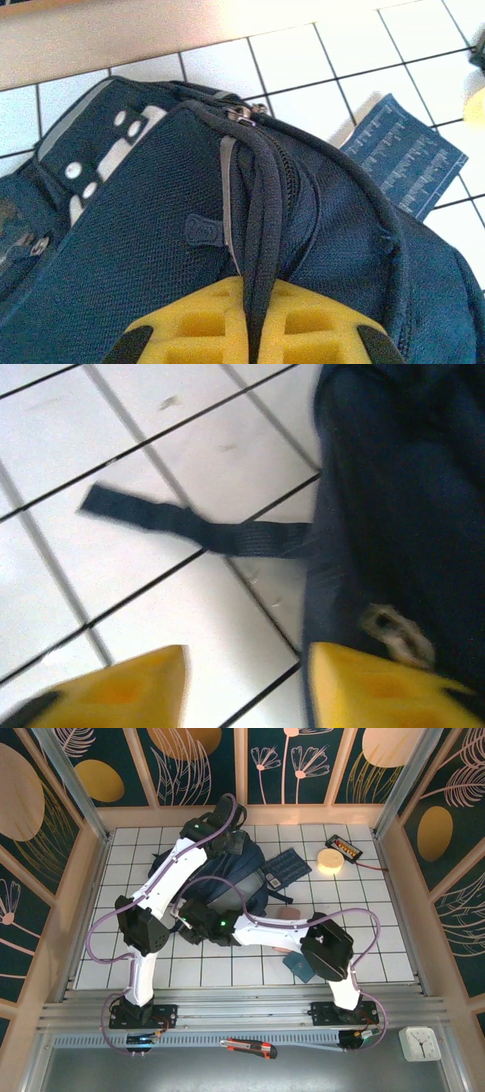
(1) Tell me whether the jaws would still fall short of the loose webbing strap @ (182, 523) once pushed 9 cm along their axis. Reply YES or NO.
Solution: YES
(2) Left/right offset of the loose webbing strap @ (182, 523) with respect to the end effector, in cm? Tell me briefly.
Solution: Best guess: 4 cm to the left.
